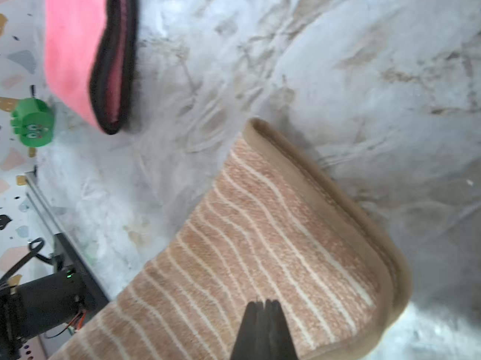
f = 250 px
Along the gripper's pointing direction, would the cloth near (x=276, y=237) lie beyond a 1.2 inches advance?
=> Yes.
